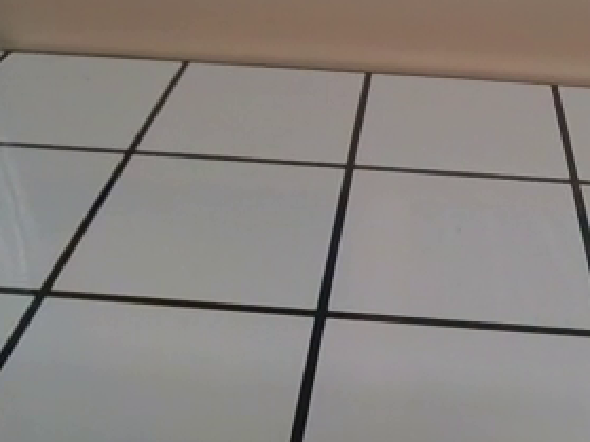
Could you check which is nearer to the camera, the spot at (191, 383) or the spot at (354, 106)?
spot at (191, 383)

Could you check which is nearer to the camera, the spot at (163, 24) or the spot at (481, 242)?
spot at (481, 242)

Could you check which is nearer to the camera, the spot at (104, 102) or the spot at (168, 248)?
spot at (168, 248)

Based on this photo, what's the distance between the spot at (104, 102) and the spot at (481, 242) (millimetres)? A rough figure will do.
209

The spot at (354, 106) and the spot at (191, 383): distance (millimetres)? A rough figure will do.
200

depth from camera for the spot at (195, 303)
Measure in millimetres. A rough figure will do.
301

